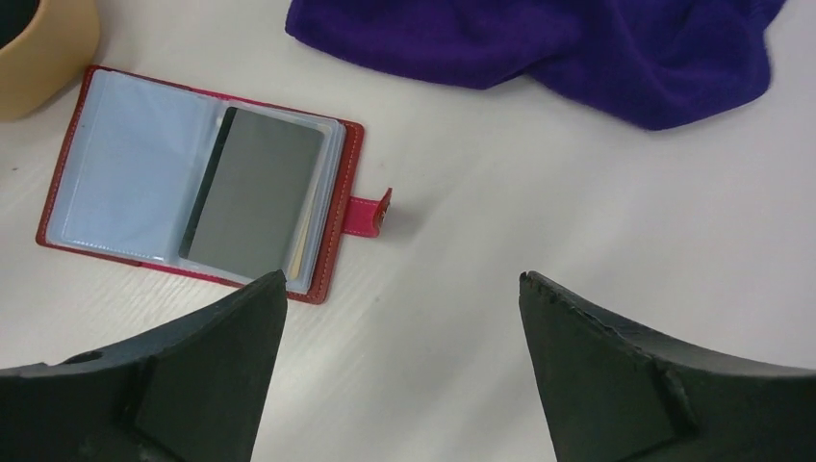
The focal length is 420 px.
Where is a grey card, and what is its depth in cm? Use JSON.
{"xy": [247, 207], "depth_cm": 22.6}
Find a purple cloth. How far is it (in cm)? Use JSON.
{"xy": [658, 62], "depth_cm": 23.2}
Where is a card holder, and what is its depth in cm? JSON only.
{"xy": [145, 127], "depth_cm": 23.1}
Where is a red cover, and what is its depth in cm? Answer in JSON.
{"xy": [355, 132], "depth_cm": 23.7}
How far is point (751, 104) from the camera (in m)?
0.25
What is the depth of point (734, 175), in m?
0.24
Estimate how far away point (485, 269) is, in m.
0.23
